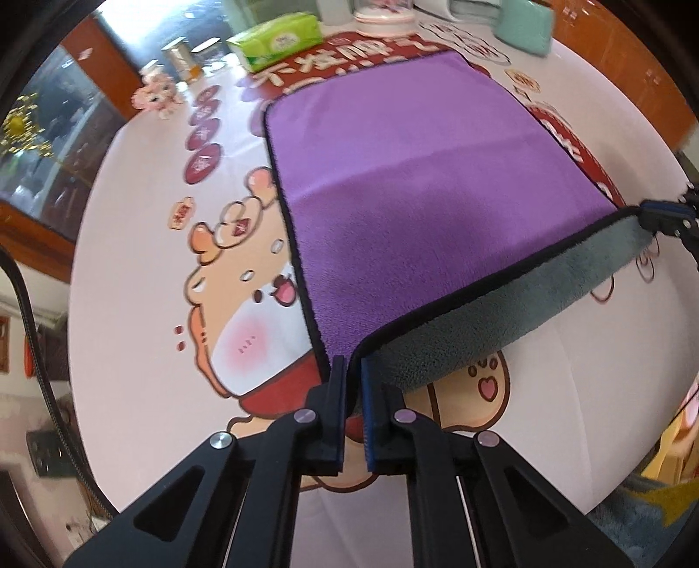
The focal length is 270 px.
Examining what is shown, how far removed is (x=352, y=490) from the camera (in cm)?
14.6

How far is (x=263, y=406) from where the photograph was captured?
170mm

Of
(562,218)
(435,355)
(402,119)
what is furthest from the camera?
(402,119)

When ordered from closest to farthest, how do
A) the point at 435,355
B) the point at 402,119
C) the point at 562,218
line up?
the point at 435,355
the point at 562,218
the point at 402,119

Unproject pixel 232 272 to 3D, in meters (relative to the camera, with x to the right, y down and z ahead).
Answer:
(-0.092, -0.019, 0.200)

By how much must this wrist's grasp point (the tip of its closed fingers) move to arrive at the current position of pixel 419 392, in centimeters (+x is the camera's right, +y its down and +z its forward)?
(4.5, 2.6, 2.6)

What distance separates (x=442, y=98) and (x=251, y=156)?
209mm

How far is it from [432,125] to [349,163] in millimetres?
92

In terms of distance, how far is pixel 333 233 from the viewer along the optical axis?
18.9 centimetres

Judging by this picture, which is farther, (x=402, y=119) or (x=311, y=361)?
(x=402, y=119)

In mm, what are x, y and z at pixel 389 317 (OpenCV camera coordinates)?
(26, 13, 168)

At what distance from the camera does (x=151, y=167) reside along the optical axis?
27.5 cm

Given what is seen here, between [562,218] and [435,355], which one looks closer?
[435,355]

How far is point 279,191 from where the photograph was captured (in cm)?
21.0

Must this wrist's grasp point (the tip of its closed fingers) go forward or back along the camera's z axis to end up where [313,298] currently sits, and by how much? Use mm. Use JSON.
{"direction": "forward", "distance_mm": 49}

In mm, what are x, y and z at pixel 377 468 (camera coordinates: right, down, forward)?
(8, 48, 64)

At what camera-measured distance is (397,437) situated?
7.1 centimetres

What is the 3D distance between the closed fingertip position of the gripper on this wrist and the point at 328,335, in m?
0.043

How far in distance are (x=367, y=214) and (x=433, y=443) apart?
0.527 ft

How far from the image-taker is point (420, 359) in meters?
0.119

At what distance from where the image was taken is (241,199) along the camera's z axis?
21.9 cm

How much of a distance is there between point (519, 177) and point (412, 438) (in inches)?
8.76

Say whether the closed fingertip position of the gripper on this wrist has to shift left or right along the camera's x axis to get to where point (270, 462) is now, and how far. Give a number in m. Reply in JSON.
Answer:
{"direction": "left", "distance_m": 0.019}

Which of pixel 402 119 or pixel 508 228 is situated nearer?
pixel 508 228

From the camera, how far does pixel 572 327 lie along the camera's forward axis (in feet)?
0.483

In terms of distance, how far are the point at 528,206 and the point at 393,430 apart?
20.0 centimetres
